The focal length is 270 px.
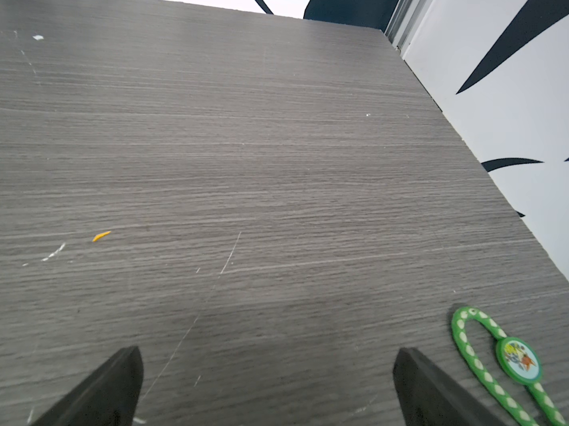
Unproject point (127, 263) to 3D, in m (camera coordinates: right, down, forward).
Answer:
(-0.086, 0.026, 0.145)

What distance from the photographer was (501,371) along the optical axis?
6.21 inches

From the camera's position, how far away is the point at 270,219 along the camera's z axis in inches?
7.13

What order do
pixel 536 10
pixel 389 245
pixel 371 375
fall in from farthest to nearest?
pixel 536 10
pixel 389 245
pixel 371 375

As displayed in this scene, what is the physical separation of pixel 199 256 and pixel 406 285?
131mm

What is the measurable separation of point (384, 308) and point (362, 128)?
16.6 cm

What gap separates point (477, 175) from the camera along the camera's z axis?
261 millimetres

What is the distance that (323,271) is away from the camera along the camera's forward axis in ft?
0.552

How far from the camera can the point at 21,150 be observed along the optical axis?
0.554ft

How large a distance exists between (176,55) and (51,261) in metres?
0.218

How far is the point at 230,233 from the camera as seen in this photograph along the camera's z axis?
0.169 metres

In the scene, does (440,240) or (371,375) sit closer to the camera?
(371,375)

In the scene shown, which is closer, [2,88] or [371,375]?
[371,375]

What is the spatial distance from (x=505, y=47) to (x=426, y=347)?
0.336 m

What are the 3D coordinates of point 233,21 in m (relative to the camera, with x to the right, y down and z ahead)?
(-0.065, -0.226, 0.334)

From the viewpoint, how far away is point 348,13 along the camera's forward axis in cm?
40.6

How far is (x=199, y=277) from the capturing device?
0.150m

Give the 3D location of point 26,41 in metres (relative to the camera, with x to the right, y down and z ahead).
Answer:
(-0.234, -0.146, 0.232)

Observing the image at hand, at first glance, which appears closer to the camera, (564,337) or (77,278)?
(77,278)

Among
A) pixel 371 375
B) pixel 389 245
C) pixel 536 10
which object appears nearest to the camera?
pixel 371 375

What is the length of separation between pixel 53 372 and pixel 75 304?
2.7 cm

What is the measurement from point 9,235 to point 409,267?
238 mm

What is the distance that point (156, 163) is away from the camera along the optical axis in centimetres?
18.6
